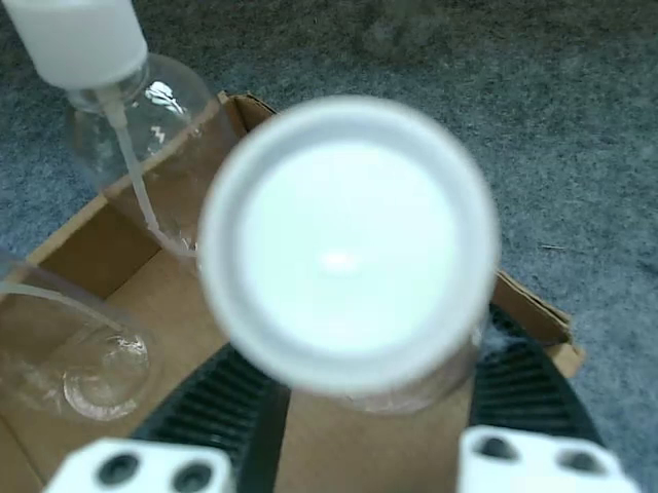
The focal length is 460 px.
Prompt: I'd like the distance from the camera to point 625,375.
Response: roughly 159 mm

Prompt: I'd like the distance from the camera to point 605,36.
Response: roughly 220 mm

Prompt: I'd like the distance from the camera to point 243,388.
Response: roughly 96 mm

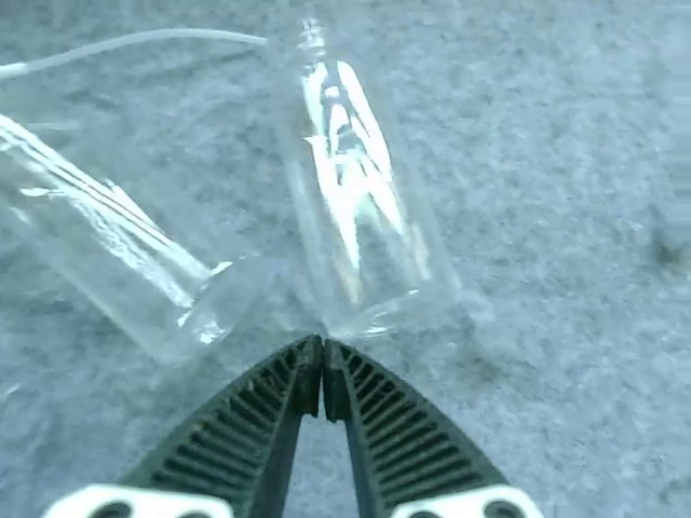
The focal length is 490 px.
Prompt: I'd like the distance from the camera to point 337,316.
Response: roughly 163 mm

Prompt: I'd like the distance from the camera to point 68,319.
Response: roughly 155 mm

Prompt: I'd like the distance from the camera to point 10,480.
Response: roughly 137 mm

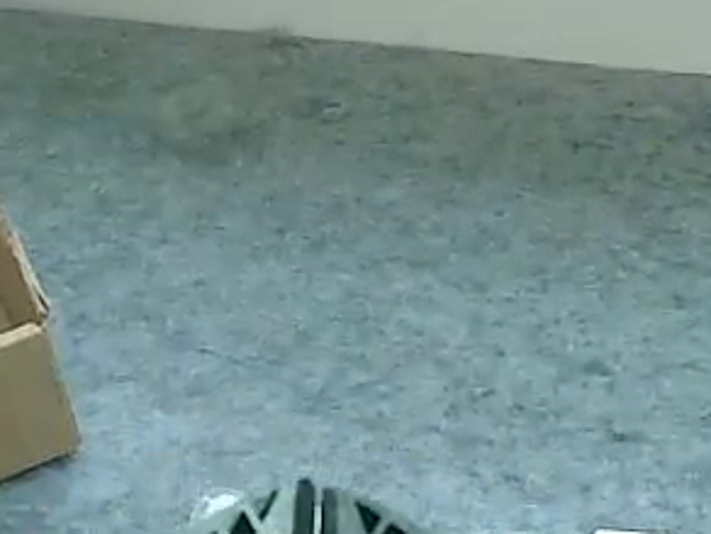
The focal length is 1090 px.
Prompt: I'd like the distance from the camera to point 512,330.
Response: roughly 315 mm

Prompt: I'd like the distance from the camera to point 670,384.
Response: roughly 290 mm

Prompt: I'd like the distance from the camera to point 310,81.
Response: roughly 456 mm

